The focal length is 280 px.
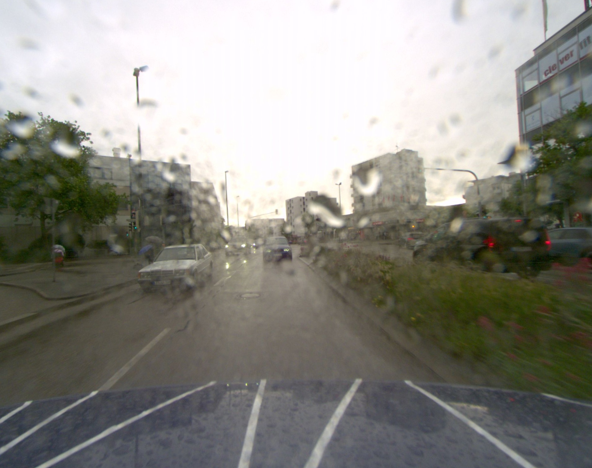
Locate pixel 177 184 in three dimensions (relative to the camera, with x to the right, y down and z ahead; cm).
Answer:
(-2082, -867, 4679)

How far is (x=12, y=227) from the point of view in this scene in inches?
1296

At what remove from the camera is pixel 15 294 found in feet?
27.7

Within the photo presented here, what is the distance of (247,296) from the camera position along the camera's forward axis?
7.71 metres

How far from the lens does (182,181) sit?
4734cm

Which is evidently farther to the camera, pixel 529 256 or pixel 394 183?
pixel 394 183

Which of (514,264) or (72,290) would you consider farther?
(72,290)

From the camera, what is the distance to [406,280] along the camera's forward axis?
576 cm

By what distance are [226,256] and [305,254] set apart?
8.12 metres

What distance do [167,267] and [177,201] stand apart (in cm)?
4201

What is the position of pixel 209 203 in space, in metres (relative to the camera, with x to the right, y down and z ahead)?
(-20.00, -7.03, 62.43)

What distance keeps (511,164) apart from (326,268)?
18.8m

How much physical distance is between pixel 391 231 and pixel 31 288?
241 feet

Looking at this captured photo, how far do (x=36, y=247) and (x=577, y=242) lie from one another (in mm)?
45824

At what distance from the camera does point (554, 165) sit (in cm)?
2073

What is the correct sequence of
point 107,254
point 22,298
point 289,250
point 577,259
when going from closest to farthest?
point 22,298 < point 577,259 < point 289,250 < point 107,254

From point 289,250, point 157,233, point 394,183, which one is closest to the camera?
point 289,250

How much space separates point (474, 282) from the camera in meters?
5.49

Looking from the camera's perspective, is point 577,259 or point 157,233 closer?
point 577,259

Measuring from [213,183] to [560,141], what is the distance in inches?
2212

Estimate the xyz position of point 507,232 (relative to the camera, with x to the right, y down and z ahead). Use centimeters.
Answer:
(546, -2, 809)

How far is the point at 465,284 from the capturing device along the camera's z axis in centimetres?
537

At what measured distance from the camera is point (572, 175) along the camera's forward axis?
19.8 m
